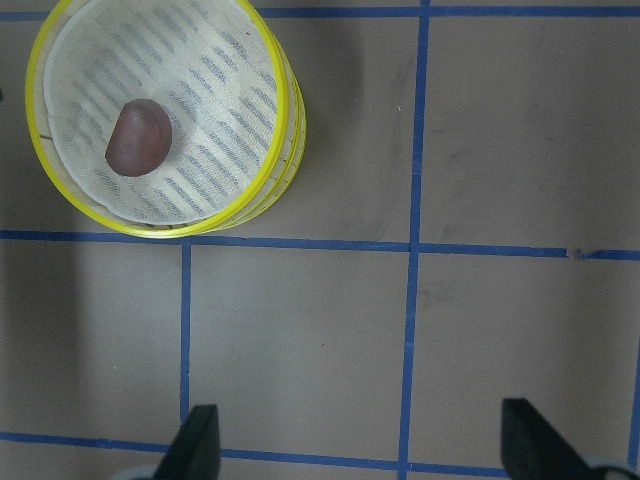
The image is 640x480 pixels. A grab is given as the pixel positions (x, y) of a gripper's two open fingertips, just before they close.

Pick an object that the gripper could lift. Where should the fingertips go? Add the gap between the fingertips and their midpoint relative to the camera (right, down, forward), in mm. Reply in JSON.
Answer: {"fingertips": [[124, 183], [166, 97]], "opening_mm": 82, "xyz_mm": [-156, -83, 398]}

